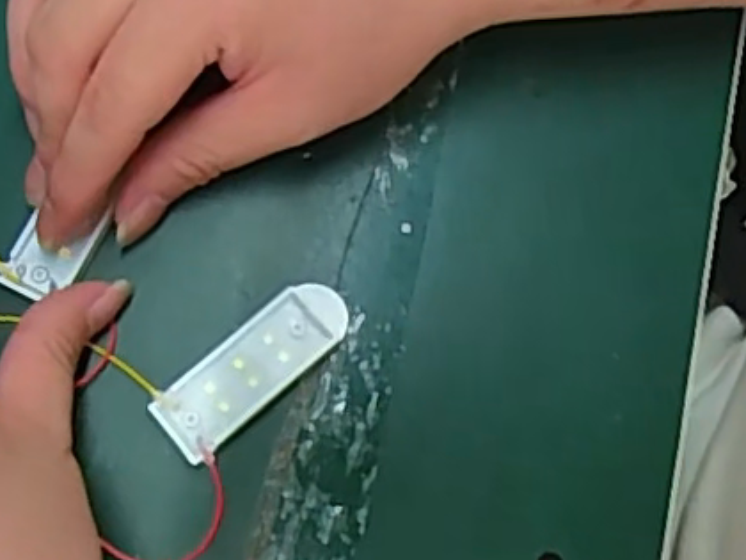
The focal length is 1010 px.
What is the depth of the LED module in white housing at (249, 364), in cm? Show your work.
Edge pixels: (170, 438), (340, 296)
Real span ≈ 5.9 cm
Span in pixels = √((340 - 170)² + (438 - 296)²) = 222 px
Distance = focal length × real span / span in pixels = 1010 × 5.9 / 222 = 26.8 cm
